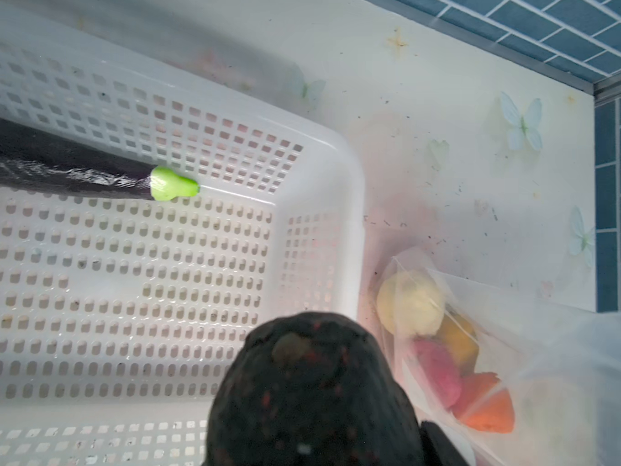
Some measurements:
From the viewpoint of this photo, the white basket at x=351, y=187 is 9.4 in away.
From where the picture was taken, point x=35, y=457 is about 8.5 in away.
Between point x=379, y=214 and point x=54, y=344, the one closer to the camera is point x=54, y=344.
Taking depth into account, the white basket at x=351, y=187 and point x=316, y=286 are 3.1 in apart.
